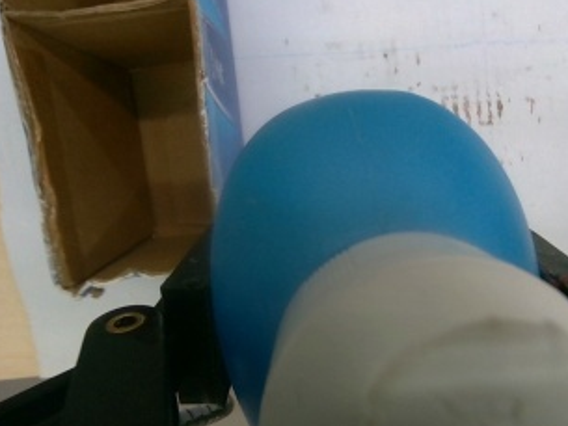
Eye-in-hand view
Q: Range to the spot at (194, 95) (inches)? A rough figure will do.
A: 15 in
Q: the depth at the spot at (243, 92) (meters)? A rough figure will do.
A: 0.38 m
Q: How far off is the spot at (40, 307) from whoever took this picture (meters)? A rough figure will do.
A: 0.42 m
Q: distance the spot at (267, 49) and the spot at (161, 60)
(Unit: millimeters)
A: 94 mm
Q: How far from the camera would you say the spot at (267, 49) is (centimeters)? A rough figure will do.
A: 38 cm
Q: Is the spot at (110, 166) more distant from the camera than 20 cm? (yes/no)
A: yes
